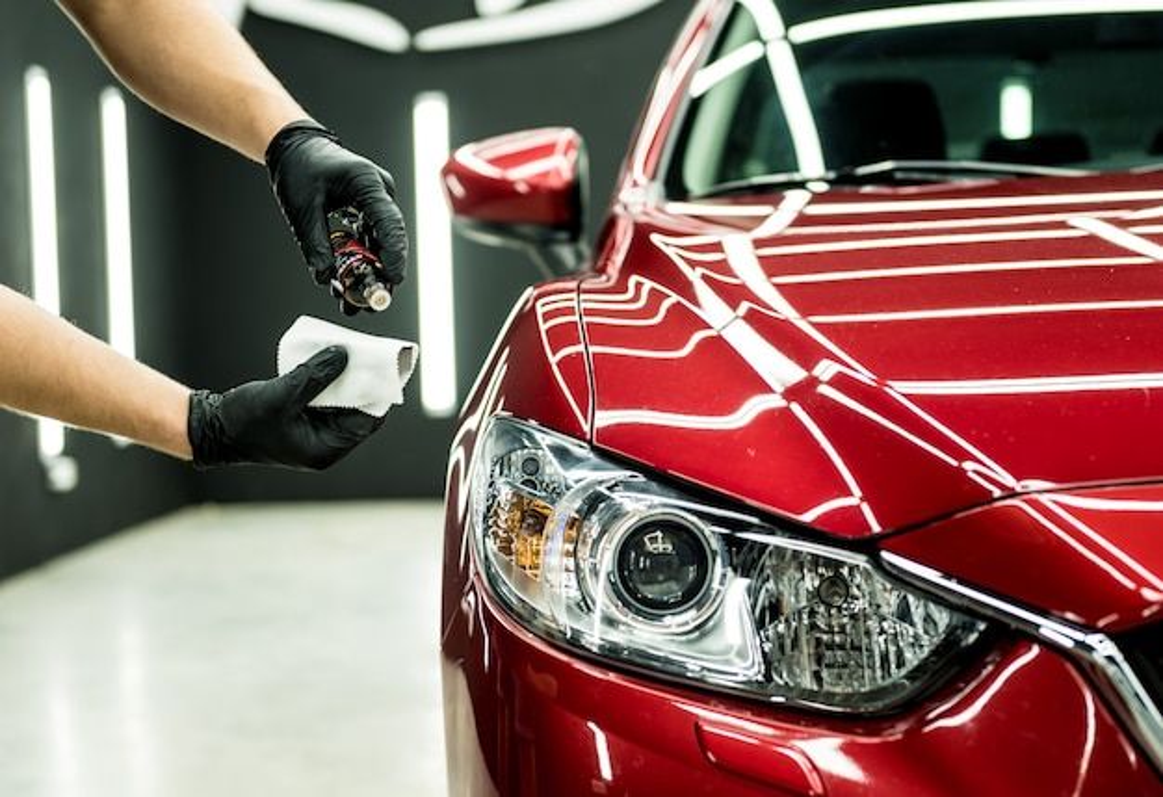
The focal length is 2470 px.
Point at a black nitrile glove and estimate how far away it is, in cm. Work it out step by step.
Location: (277, 420)
Endpoints: (190, 433), (379, 418)
Span in pixels = √((379 − 190)² + (433 − 418)²) = 190 px
Actual span ≈ 21.9 cm
Distance from the camera = focal length × actual span ÷ span in pixels = 2470 × 21.9 ÷ 190 = 284.7 cm
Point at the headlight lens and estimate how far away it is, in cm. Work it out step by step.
Location: (695, 582)
Endpoints: (472, 500), (940, 671)
Span in pixels = √((940 − 472)² + (671 − 500)²) = 498 px
Actual span ≈ 46.9 cm
Distance from the camera = focal length × actual span ÷ span in pixels = 2470 × 46.9 ÷ 498 = 232.6 cm
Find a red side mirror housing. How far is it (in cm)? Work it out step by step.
Location: (521, 188)
Endpoints: (446, 192), (586, 182)
Span in pixels = √((586 − 446)² + (192 − 182)²) = 140 px
Actual span ≈ 20.5 cm
Distance from the camera = focal length × actual span ÷ span in pixels = 2470 × 20.5 ÷ 140 = 361.7 cm
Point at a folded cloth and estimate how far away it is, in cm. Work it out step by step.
Location: (363, 365)
Endpoints: (283, 337), (404, 385)
Span in pixels = √((404 − 283)² + (385 − 337)²) = 130 px
Actual span ≈ 14.8 cm
Distance from the camera = focal length × actual span ÷ span in pixels = 2470 × 14.8 ÷ 130 = 281.2 cm
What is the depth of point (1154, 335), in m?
2.399
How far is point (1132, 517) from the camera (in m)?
2.209
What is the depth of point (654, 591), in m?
2.337
